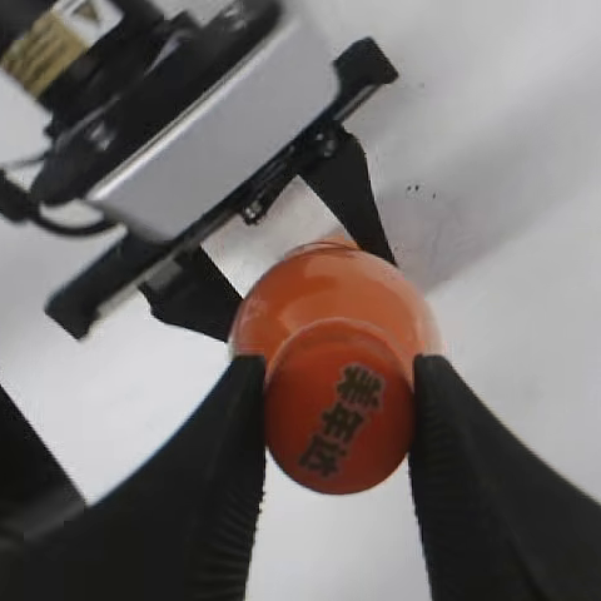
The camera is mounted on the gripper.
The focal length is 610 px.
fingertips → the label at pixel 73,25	16 centimeters
